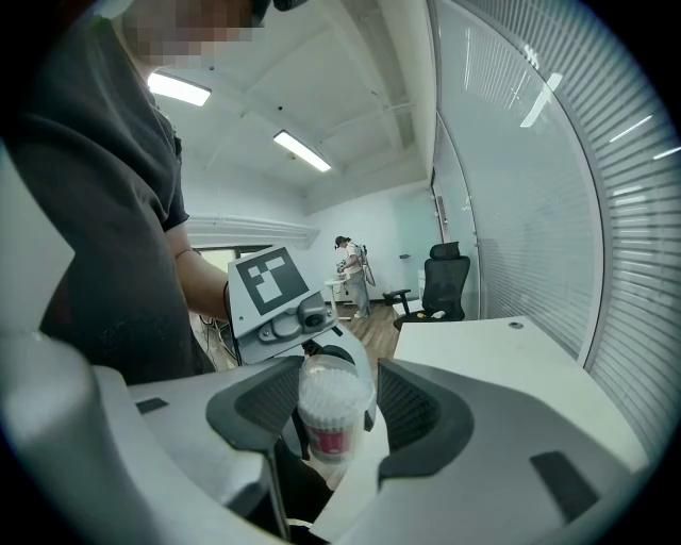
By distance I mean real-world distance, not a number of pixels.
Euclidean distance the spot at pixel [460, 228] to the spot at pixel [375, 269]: 212 cm.
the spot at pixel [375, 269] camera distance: 343 cm.
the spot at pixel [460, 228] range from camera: 141 cm.
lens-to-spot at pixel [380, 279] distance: 341 cm.
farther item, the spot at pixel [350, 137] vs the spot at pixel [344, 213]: The spot at pixel [344, 213].
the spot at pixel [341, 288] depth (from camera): 387 cm.
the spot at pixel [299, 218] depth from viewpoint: 383 cm.
